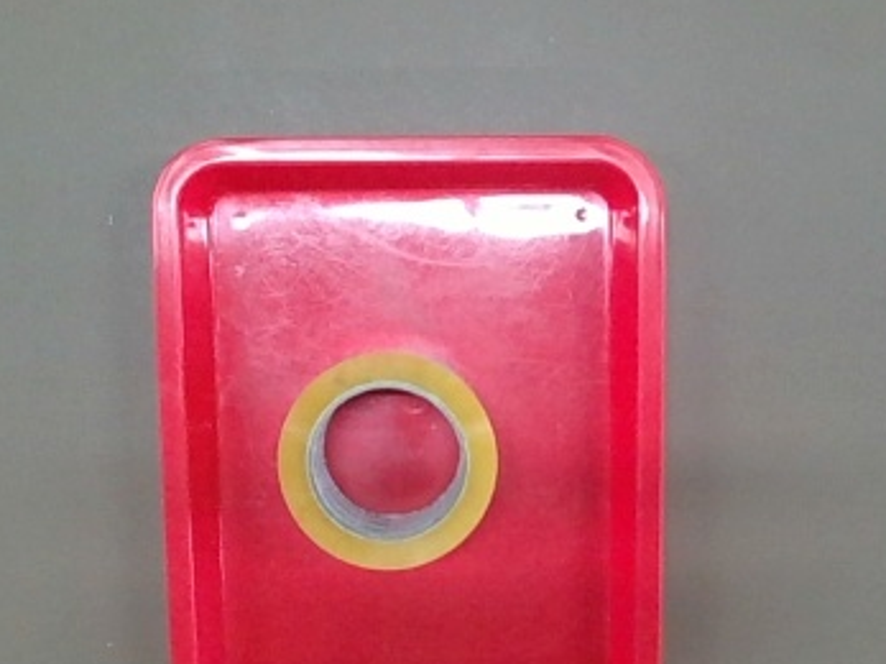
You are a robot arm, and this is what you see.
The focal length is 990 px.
Q: Width of the tape located at <353, 535> greater than 26 cm?
A: No.
Q: distance from camera to the tape located at <353, 535>? [cm]
A: Roughly 50.1 cm.
